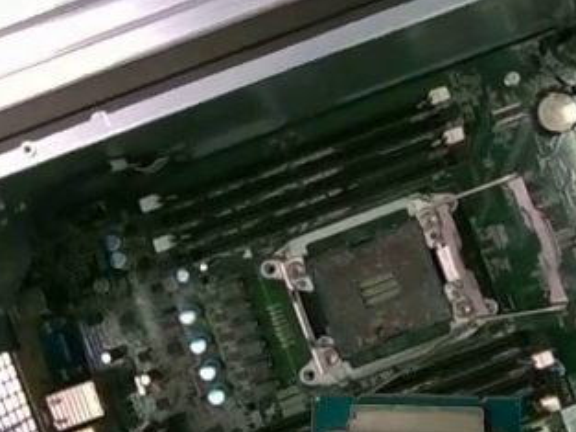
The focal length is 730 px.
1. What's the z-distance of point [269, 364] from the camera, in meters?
0.36 meters
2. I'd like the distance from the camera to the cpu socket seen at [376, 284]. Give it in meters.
0.36 meters
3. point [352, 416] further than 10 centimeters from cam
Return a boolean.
True
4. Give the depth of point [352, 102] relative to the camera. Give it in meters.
0.36 meters
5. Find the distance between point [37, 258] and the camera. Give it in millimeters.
380 millimeters
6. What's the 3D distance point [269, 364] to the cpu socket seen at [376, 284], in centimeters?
7 centimeters
